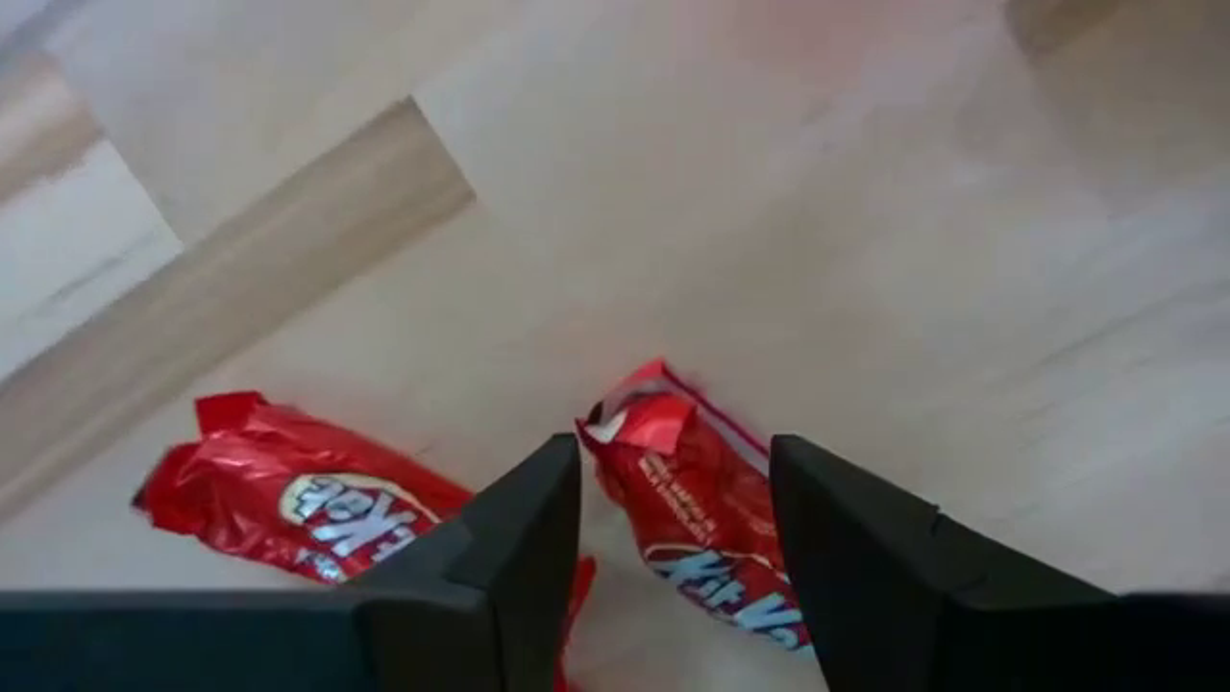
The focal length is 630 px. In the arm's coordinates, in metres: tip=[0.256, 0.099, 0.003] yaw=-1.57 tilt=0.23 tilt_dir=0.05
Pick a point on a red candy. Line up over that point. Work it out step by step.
Red candy: at (681, 460)
Spot straight below the gripper: (678, 460)
Error right in the picture: about 0.000 m
Error up in the picture: about 0.002 m
Picture right, in the arm's axes = (cos(yaw), sin(yaw)) = (cos(-1.57), sin(-1.57)) = (0.001, -1.000)
Picture up, in the arm's axes = (-sin(yaw), cos(yaw)) = (1.000, 0.001)
Move = error right * picture right + error up * picture up = 0.000 * (0.001, -1.000) + 0.002 * (1.000, 0.001) = (0.002, 0.000) m
Goal = tip + move = (0.256, 0.099) + (0.002, 0.000) = (0.258, 0.099) m
Distance to move = sqrt(0.002^2 + 0.000^2) = 0.002 m
Already lined up (within 0.02 m)? 0.002 < 0.02, so yes
